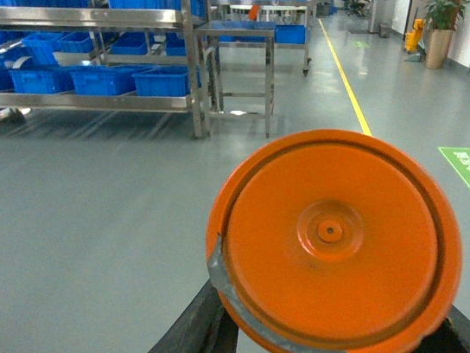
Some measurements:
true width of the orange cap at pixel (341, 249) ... 0.05 meters
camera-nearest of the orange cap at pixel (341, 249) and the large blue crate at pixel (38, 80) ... The orange cap
